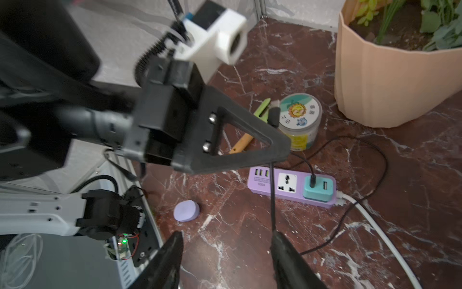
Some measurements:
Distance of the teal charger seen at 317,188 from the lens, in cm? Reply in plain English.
From where the picture was taken, the teal charger seen at 317,188 is about 25.5 centimetres away.
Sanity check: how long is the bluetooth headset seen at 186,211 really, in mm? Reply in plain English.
Tip to tip, the bluetooth headset seen at 186,211 measures about 65 millimetres.
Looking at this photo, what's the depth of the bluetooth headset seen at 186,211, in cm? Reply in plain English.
Relative to the camera, the bluetooth headset seen at 186,211 sits at a depth of 37.6 centimetres.
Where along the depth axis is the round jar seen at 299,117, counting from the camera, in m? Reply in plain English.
The range from the camera to the round jar seen at 299,117 is 0.305 metres.
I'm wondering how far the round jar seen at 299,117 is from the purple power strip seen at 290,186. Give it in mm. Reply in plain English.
distance from the purple power strip seen at 290,186 to the round jar seen at 299,117 is roughly 124 millimetres
